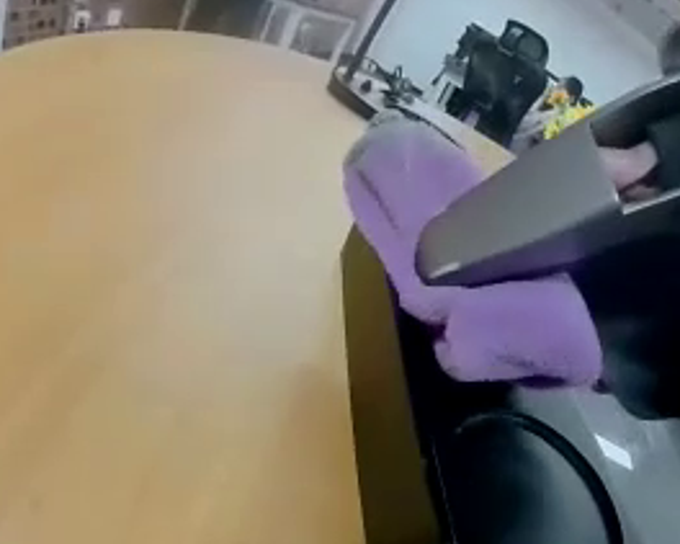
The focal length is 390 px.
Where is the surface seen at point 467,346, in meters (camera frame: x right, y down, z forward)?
(0.035, 0.020, 0.102)

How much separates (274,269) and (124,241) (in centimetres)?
7.3

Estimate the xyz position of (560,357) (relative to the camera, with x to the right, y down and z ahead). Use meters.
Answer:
(0.063, 0.023, 0.098)

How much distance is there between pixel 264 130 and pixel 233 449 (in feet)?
0.956

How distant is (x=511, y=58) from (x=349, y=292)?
2100 millimetres

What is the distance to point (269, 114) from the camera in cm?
38.6

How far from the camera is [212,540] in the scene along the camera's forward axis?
0.100 metres

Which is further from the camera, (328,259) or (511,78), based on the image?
(511,78)

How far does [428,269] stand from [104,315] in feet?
0.414

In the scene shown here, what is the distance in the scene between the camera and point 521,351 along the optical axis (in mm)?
98

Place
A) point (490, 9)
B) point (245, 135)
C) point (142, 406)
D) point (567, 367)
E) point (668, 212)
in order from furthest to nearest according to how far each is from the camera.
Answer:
1. point (490, 9)
2. point (245, 135)
3. point (142, 406)
4. point (567, 367)
5. point (668, 212)

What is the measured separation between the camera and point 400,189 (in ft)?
0.503

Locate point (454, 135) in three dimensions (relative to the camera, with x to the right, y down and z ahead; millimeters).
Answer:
(190, -248, 674)

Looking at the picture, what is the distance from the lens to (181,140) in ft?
0.948

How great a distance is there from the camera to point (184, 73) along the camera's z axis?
411 mm

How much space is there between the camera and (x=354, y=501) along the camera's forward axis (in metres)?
0.119

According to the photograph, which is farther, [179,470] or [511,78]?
[511,78]

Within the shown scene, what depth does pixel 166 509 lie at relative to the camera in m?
0.104

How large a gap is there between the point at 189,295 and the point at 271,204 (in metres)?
0.097

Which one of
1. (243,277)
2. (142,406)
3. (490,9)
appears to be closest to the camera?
(142,406)

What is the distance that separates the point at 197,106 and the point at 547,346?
0.350 meters

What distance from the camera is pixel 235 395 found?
0.142 metres
